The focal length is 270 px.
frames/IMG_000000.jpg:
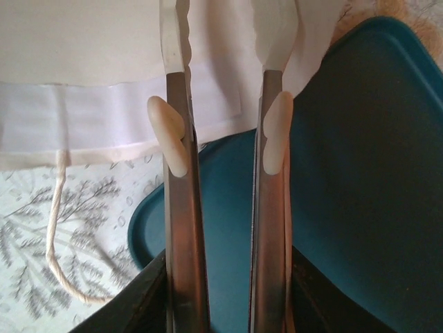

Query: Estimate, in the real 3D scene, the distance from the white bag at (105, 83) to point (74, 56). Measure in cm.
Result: 2.6 centimeters.
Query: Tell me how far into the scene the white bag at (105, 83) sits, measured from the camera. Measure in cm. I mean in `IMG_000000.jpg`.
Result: 18.5 centimeters.
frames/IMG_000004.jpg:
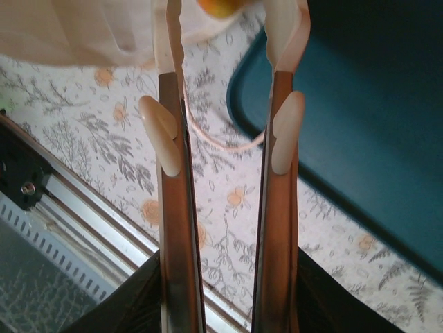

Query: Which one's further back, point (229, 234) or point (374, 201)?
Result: Point (229, 234).
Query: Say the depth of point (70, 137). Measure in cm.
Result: 28.4 centimeters.
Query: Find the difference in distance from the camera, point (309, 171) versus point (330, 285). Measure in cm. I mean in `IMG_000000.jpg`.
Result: 14.1 centimeters.
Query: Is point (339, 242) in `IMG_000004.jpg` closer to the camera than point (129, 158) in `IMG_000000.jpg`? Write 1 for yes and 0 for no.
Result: 0
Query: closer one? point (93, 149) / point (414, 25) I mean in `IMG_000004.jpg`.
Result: Point (414, 25).
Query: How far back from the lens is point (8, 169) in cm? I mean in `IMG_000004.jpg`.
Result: 30.3 centimeters.
